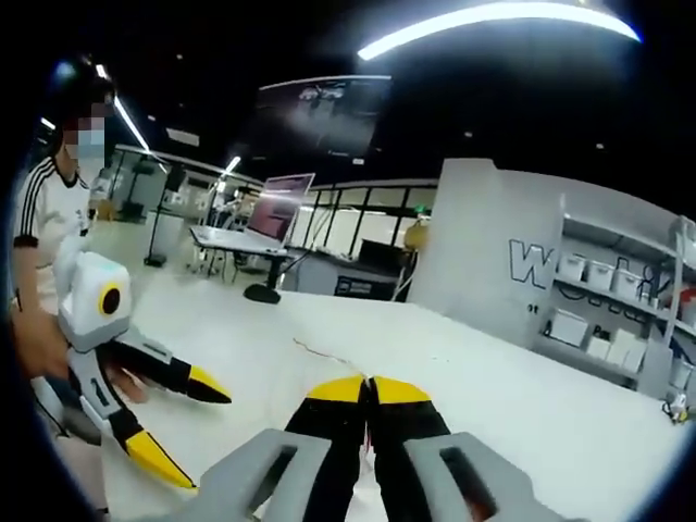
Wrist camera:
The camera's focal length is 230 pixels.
**Depth reading at the spot at column 315, row 315?**
Depth: 0.597 m.

**Is the spot at column 546, row 249 set back farther from the camera than the monitor seen at column 272, row 211? (Y/N)**
Y

**The spot at column 276, row 331 — depth?**
The spot at column 276, row 331 sits about 0.426 m away.

**From this vantage point, how far off is the spot at column 312, row 273?**
Around 2.563 m.

**the spot at column 343, row 157 vs the spot at column 437, row 390, which is further away**
It would be the spot at column 343, row 157.

**In this photo, does the spot at column 299, row 374 lie less than 0.5 m from the point the shot was taken from? (Y/N)**
Y

**Estimate the real-world distance between the monitor seen at column 272, row 211 and the spot at column 546, row 249.**
My estimate is 2.678 m.

